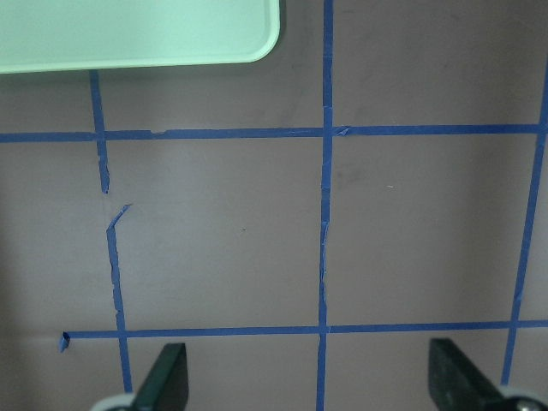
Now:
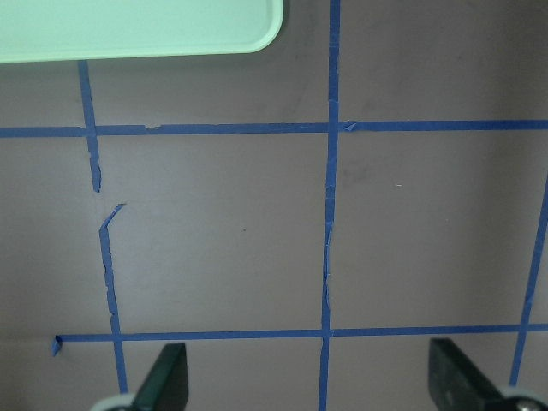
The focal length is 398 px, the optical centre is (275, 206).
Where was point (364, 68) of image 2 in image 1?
[356, 76]
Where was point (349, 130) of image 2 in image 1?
[343, 134]
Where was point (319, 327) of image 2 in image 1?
[316, 324]
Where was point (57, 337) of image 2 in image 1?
[65, 334]
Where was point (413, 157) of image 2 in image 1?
[403, 159]
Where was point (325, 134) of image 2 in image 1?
[320, 138]
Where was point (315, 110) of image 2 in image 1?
[311, 116]
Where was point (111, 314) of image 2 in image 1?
[117, 311]
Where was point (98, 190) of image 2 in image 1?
[106, 191]
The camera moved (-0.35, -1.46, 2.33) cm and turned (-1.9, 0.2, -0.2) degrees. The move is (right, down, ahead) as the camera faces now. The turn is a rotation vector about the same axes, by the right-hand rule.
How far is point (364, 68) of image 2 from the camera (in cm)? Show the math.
In image 1: (356, 76)
Lens distortion: small
Corrected for the turn = (356, 76) rotated by (1.9, -0.2, 0.2) degrees = (356, 62)
Shift in x = 356 − 364 = -8 px, too small to triangulate
Estimated depth ≈ 39.0 cm
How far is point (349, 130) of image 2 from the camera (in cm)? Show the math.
In image 1: (343, 134)
Lens distortion: small
Corrected for the turn = (343, 134) rotated by (1.9, -0.2, 0.2) degrees = (342, 121)
Shift in y = 121 − 130 = -9 px, too small to triangulate
Estimated depth ≈ 40.6 cm
